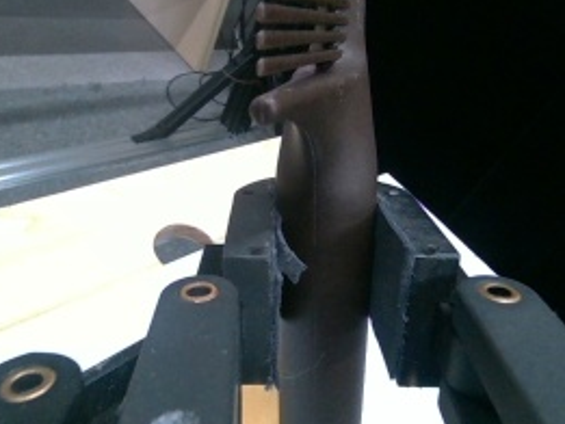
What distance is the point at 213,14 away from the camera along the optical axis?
1749mm

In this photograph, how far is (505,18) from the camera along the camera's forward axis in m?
0.959

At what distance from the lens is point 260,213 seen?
0.302 feet

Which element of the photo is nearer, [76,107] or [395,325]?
[395,325]

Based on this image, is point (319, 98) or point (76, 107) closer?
point (319, 98)

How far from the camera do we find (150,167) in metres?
1.406

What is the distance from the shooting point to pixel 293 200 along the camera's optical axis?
0.090 metres

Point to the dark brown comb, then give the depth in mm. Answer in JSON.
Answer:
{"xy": [330, 204], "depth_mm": 88}

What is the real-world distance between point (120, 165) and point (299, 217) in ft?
4.532

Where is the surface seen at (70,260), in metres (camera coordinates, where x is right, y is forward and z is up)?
(-0.146, 0.319, -0.034)

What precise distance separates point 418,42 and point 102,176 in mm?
905

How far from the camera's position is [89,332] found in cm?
27.1

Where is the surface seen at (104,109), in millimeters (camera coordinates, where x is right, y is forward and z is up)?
(-582, 1524, 337)

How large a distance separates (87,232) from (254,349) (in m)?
0.298

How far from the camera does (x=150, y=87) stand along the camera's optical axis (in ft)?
5.560

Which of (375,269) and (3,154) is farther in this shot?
(3,154)

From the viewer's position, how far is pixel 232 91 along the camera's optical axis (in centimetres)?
154.5

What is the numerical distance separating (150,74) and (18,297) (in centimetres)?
160.4
